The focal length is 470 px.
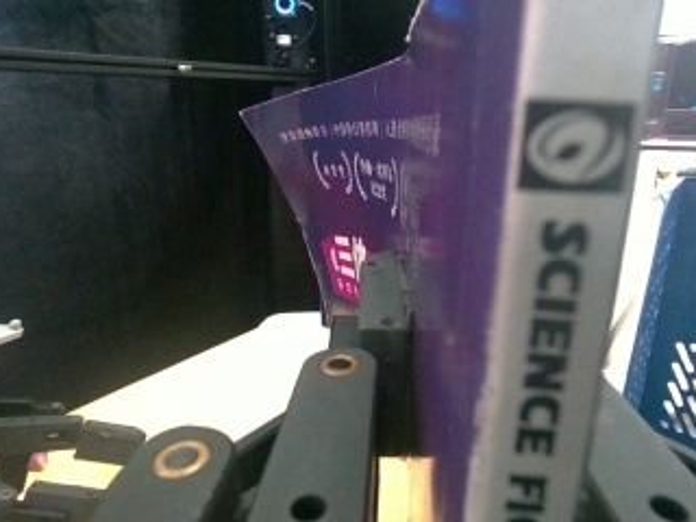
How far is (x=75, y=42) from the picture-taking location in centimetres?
113.4

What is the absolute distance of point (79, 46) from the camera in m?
1.142

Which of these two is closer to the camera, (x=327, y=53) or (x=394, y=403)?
(x=394, y=403)

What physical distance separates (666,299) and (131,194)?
49.24 inches

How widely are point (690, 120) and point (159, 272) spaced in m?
1.757

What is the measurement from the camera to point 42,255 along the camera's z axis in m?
1.161

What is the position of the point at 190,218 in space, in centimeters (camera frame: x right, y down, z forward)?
(-46.0, -12.5, 142.2)

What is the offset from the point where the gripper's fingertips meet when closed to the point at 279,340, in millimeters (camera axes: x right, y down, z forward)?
(-117, 112, 604)

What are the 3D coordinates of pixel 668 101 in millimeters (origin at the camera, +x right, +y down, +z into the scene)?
(1081, -539, 1512)

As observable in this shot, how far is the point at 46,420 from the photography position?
313mm

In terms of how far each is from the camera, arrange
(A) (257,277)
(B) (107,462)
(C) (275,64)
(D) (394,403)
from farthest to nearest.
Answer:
(A) (257,277)
(C) (275,64)
(B) (107,462)
(D) (394,403)

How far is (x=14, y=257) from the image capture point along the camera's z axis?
1.124 meters

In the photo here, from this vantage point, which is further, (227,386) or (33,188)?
(33,188)

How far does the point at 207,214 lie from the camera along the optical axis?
1467 millimetres

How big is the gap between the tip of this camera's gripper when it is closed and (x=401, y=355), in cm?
3.2

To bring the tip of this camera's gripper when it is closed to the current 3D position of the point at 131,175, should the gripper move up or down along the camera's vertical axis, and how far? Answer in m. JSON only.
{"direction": "up", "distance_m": 0.231}

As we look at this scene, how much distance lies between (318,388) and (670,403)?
42.5 cm

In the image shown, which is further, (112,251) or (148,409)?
(112,251)

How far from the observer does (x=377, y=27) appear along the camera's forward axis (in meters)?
1.504

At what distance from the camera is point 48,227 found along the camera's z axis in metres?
1.160

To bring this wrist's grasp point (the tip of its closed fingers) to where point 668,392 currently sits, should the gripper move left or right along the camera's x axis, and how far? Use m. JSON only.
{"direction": "right", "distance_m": 0.252}

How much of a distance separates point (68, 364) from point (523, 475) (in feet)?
4.632

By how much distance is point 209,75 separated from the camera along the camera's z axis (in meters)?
1.305

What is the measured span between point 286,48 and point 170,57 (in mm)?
373

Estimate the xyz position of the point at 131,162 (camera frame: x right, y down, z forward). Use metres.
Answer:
(-0.560, -0.258, 1.267)

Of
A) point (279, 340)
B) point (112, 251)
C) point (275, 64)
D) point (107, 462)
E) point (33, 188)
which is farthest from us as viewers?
point (275, 64)

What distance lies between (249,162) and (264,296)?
487mm
